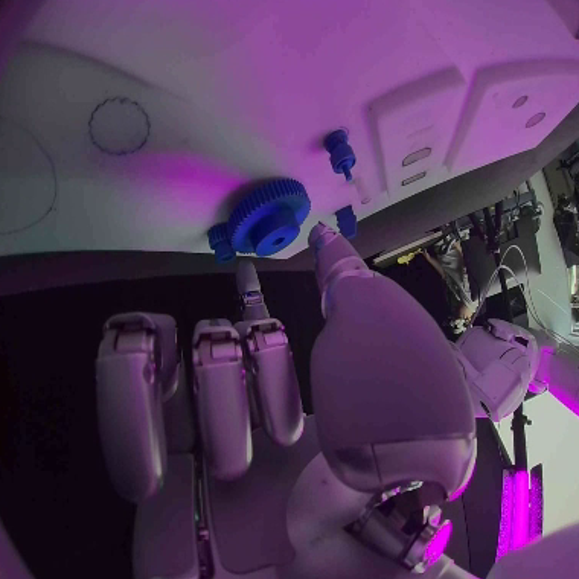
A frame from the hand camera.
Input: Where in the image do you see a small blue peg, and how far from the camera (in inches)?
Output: 340,159, 3.8 inches
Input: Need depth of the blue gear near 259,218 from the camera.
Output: 5.0 inches
